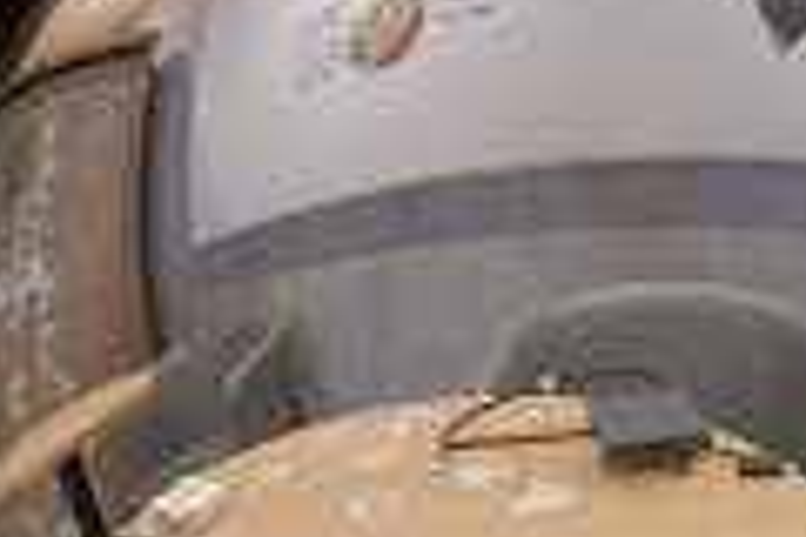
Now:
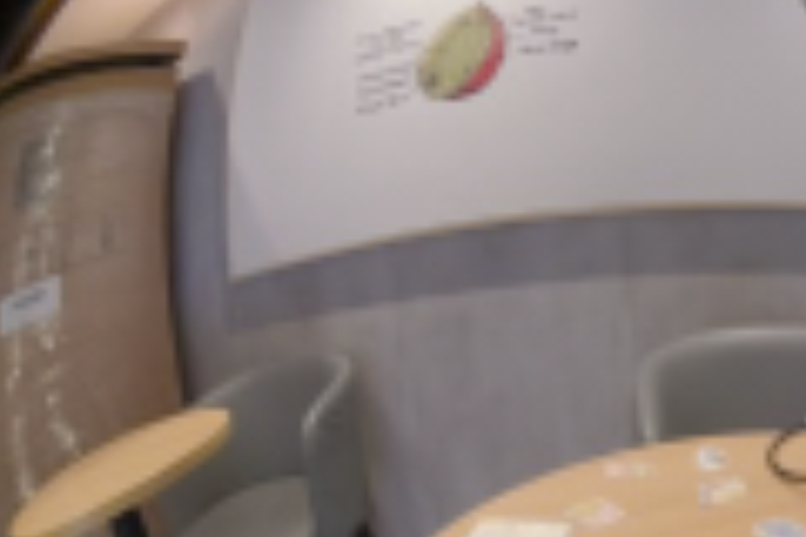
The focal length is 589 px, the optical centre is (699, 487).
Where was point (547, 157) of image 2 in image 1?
[458, 119]
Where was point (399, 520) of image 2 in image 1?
hidden
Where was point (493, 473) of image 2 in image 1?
hidden
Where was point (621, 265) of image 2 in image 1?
[528, 222]
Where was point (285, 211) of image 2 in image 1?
[235, 182]
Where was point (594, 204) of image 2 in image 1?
[501, 163]
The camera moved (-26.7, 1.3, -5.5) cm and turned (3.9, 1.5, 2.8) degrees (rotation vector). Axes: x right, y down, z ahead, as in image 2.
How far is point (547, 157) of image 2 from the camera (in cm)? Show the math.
Match in image 1: (458, 119)
Lens distortion: too large to triangulate
Depth by eye: about 114.5 cm
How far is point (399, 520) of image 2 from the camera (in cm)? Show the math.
Match in image 1: hidden, so can't triangulate
Depth by eye: about 159.1 cm
